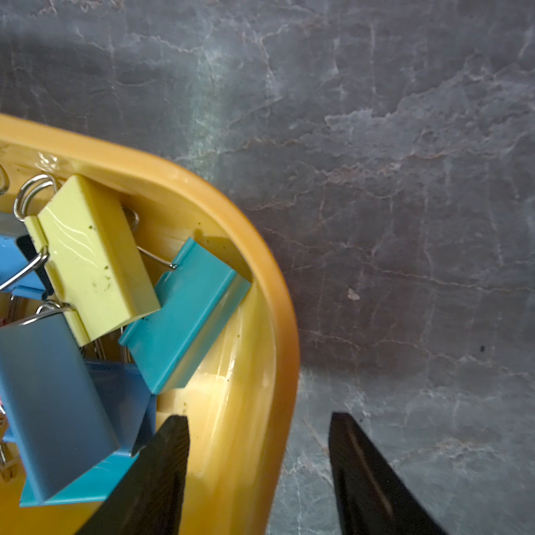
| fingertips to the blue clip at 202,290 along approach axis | 1.4 inches |
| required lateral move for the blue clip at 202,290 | Left |
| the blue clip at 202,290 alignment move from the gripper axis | Left: 0.8 inches and up: 1.1 inches |
